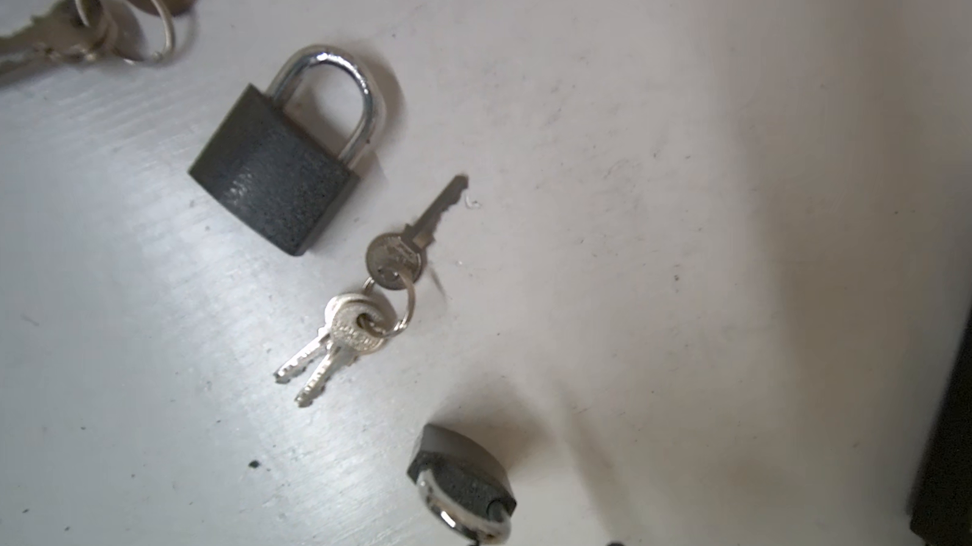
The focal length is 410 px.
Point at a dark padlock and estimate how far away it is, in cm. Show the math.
Position in the image: (270, 172)
Edge pixels: (240, 219), (355, 62)
Apparent span = √((355 − 240)² + (219 − 62)²) = 195 px
Real span ≈ 5.0 cm
Depth = focal length × real span / apparent span = 410 × 5.0 / 195 = 10.5 cm
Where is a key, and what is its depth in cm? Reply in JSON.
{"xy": [395, 254], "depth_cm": 12.4}
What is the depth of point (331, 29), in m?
0.11
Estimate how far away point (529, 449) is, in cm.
14.4
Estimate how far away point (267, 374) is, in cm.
12.9
